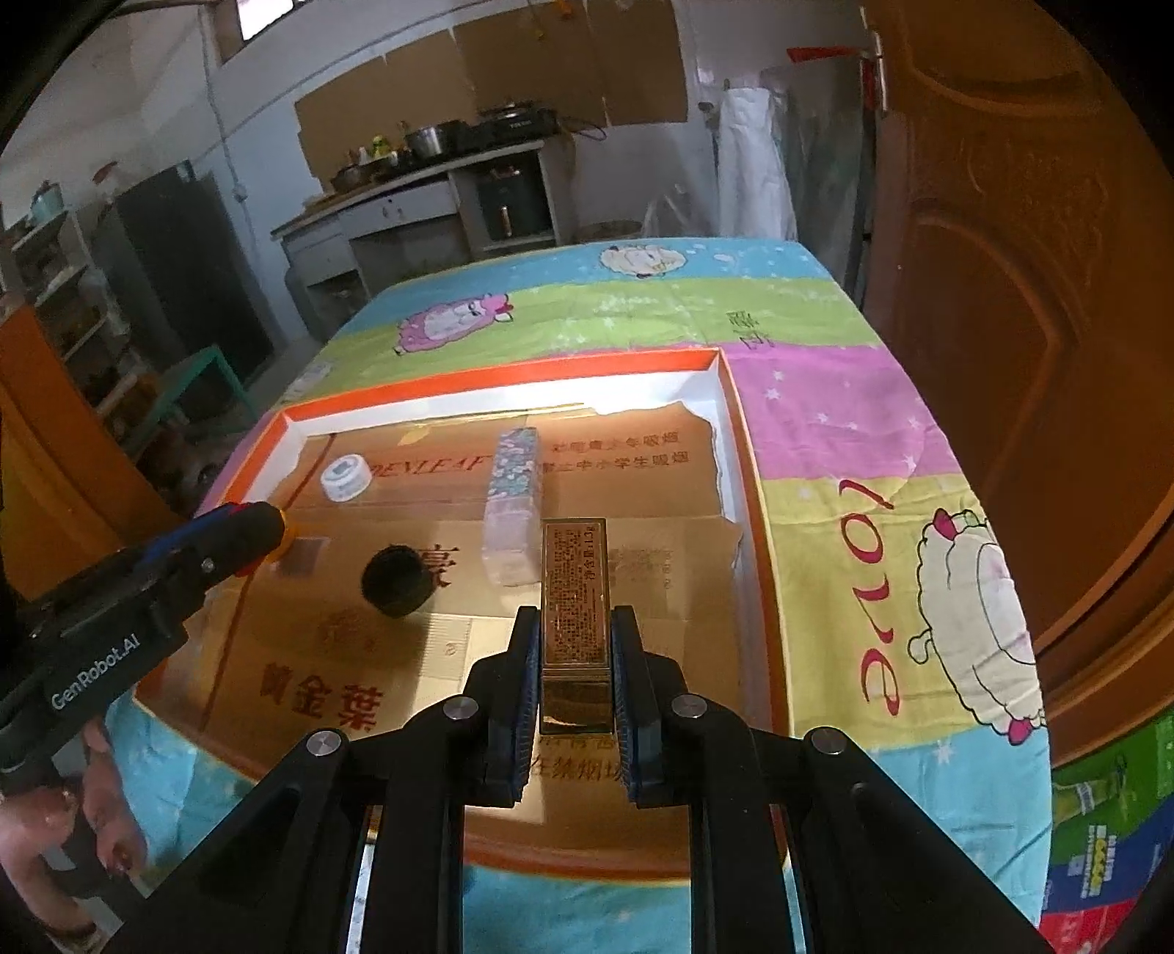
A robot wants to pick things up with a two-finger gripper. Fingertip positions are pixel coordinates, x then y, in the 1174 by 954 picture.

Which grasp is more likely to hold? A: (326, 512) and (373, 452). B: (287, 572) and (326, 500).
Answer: A

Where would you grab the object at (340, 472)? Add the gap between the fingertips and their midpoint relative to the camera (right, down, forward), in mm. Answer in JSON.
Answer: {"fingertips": [[314, 506], [380, 455]], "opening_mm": 51, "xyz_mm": [-137, -13, 243]}

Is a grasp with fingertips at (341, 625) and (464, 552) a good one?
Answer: Yes

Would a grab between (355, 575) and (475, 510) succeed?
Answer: No

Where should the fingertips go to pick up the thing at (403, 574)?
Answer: [[358, 626], [443, 547]]

